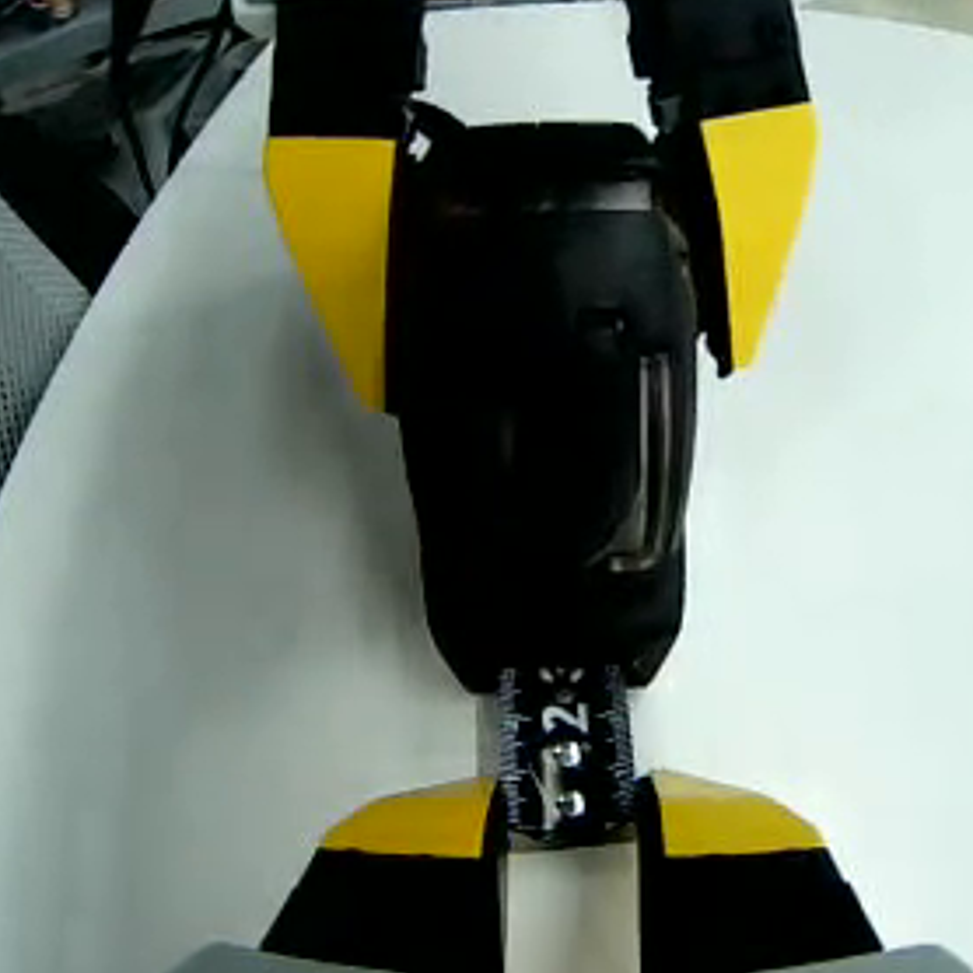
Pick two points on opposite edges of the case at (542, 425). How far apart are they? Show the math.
True span ≈ 8.9 cm
Edge pixels: (542, 124), (542, 666)
Span in the image = 666 - 124 = 542 px
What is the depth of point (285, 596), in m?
0.15
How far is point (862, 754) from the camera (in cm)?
12.6
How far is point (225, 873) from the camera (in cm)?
11.2
